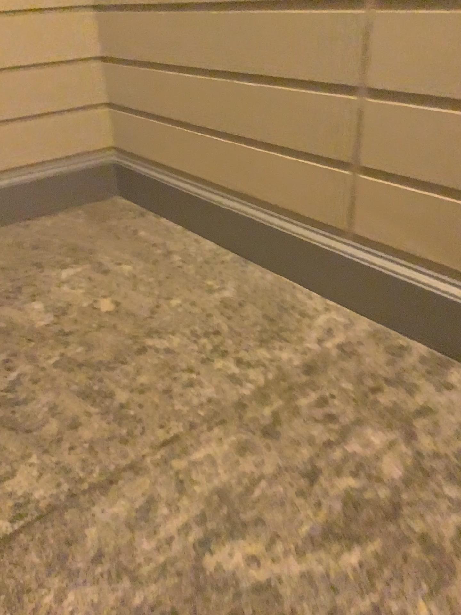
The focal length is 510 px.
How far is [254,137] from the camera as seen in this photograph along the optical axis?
2574 mm

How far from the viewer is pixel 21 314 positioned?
2.45 metres

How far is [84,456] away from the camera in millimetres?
1678

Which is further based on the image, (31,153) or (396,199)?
(31,153)

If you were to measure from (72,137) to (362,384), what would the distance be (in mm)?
2764

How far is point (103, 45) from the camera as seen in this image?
3393 millimetres

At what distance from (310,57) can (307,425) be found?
148 centimetres

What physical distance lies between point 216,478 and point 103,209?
2517mm

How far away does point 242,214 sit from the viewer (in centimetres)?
279

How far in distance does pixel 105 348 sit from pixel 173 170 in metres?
1.48

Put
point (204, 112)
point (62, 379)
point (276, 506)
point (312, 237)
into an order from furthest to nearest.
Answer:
point (204, 112) → point (312, 237) → point (62, 379) → point (276, 506)

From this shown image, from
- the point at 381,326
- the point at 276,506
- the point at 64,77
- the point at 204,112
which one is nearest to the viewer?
the point at 276,506

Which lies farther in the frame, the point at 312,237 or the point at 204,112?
the point at 204,112

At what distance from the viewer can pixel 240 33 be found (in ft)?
7.81

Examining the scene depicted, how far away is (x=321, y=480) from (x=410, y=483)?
0.26 m

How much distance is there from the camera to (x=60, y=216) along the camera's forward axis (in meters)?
3.56

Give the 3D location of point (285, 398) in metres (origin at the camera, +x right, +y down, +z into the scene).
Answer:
(0.21, 0.36, 1.88)

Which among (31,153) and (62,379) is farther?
(31,153)

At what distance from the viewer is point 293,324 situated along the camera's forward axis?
2.30m

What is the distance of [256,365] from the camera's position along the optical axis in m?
2.06

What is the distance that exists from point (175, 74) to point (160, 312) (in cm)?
140

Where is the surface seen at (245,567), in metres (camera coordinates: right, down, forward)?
(0.04, 0.69, 1.34)

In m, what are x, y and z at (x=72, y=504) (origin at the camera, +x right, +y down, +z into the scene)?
(-0.47, 0.60, 1.52)
